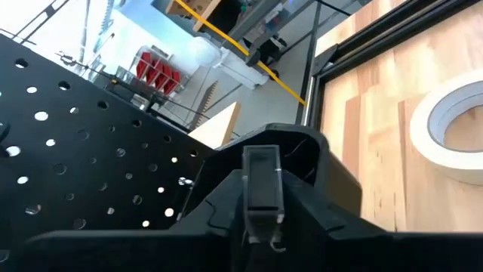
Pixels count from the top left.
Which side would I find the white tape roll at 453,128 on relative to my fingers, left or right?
Right, as far as I can tell.
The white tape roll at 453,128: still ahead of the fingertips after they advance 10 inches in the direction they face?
no
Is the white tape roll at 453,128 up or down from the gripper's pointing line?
The gripper should go down.
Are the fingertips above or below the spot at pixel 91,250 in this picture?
In the picture, the fingertips are above the spot at pixel 91,250.
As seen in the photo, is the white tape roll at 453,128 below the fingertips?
No.
